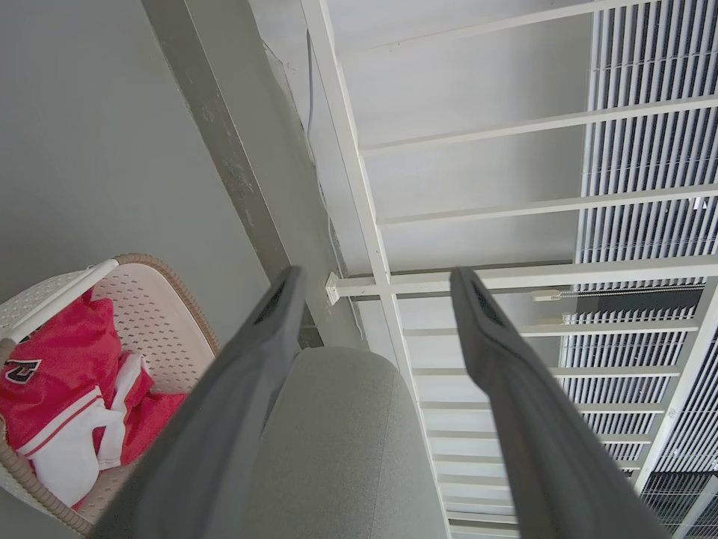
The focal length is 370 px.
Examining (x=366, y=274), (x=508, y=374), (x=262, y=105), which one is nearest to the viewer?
(x=508, y=374)

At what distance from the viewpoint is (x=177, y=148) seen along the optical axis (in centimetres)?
63.1

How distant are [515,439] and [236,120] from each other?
2.424 feet

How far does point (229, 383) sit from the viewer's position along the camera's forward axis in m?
0.072

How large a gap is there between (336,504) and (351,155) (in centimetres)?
65.1

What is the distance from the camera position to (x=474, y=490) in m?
1.564

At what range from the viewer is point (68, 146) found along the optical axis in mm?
451

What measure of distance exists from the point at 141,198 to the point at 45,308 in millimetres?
317

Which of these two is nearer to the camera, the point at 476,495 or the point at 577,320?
the point at 577,320

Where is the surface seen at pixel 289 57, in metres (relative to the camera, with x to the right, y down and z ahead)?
(-0.171, -0.524, 0.875)

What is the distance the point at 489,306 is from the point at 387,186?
1.029 metres

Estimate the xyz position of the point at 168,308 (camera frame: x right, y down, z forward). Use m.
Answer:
(-0.244, 0.050, 0.469)

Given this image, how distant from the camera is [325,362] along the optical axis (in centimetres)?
75.2

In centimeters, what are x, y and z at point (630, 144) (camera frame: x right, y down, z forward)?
(55.8, -25.6, 71.5)

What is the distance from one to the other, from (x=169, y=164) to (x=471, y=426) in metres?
1.308

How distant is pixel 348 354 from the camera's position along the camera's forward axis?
2.501 feet

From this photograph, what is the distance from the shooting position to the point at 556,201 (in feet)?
2.646

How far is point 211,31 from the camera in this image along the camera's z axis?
619 mm

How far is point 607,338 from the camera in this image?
3.359ft

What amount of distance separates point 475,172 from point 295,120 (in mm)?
508

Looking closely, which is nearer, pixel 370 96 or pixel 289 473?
pixel 289 473

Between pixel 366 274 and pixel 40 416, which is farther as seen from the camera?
pixel 366 274

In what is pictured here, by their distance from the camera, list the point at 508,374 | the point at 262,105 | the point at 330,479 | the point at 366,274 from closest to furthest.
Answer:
the point at 508,374, the point at 330,479, the point at 262,105, the point at 366,274
